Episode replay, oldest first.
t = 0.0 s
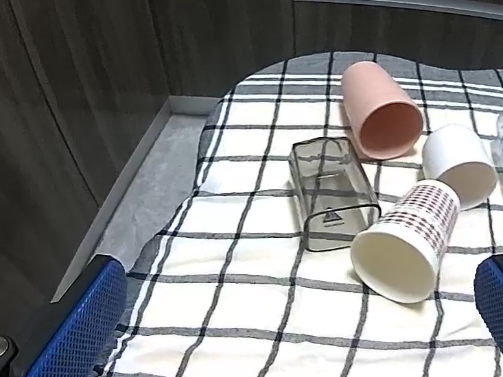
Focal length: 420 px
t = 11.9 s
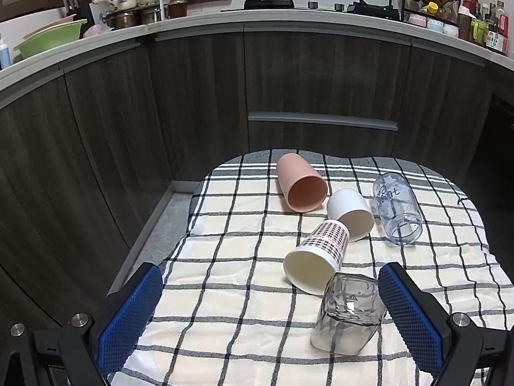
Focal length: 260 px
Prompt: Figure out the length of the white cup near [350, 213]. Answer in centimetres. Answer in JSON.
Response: {"value_cm": 8.3}

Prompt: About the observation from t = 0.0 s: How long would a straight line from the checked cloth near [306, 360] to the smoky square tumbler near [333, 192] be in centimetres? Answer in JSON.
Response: {"value_cm": 15.9}

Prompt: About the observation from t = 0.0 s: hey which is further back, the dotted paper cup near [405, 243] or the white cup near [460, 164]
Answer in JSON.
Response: {"value": "white cup"}

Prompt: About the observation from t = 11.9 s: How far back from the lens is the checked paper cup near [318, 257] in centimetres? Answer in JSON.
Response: {"value_cm": 29.1}

